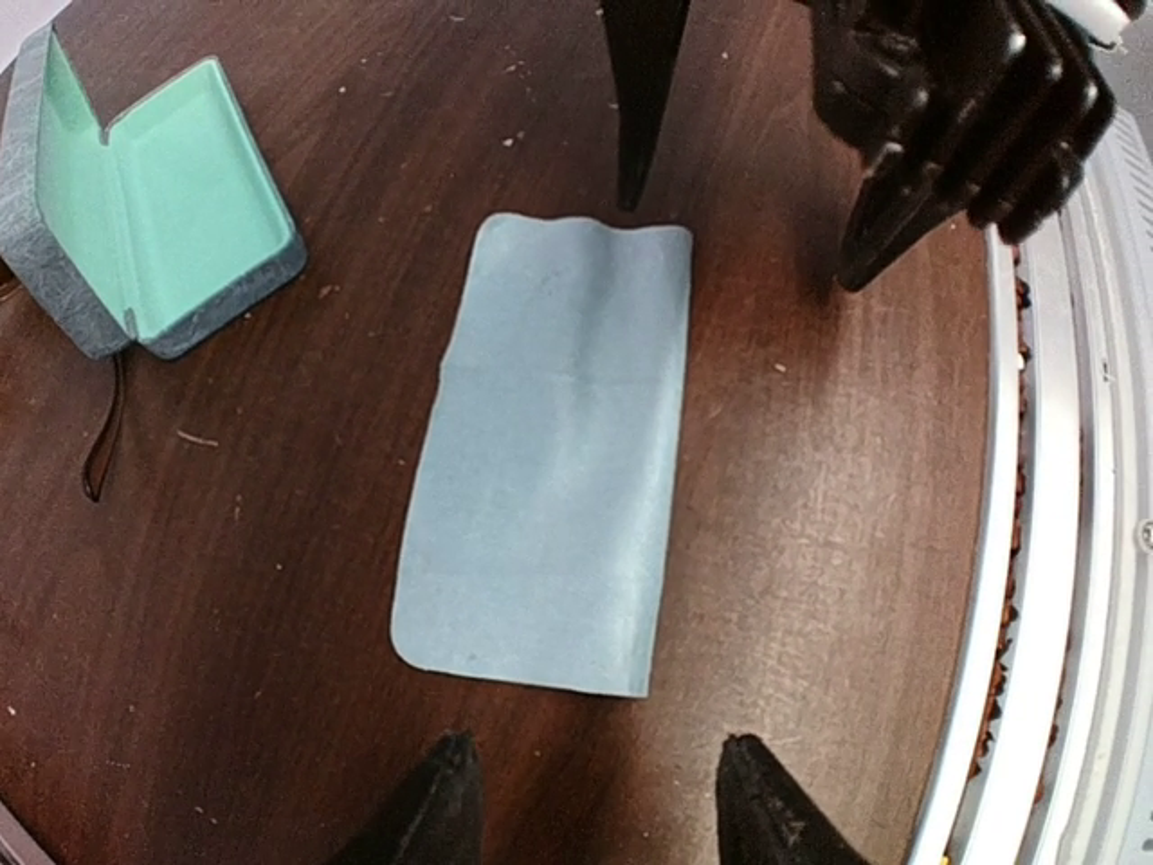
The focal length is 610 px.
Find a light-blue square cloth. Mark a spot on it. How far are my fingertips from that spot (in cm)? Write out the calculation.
Where the fingertips would meet: pixel (599, 764), depth ~ 9.3 cm
Light-blue square cloth: pixel (530, 577), depth ~ 15.3 cm
Ahead = object depth - fingertip depth = 15.3 - 9.3 = 6.0 cm
Right of the fingertips ~ -1.7 cm
Down from the fingertips ~ -2.0 cm
Distance = sqrt(ahead**2 + right**2 + down**2) = sqrt(6.0**2 + (-1.7)**2 + (-2.0)**2) = 6.5 cm
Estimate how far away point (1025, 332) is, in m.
0.181
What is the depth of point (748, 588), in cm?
15.4
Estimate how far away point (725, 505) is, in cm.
16.1
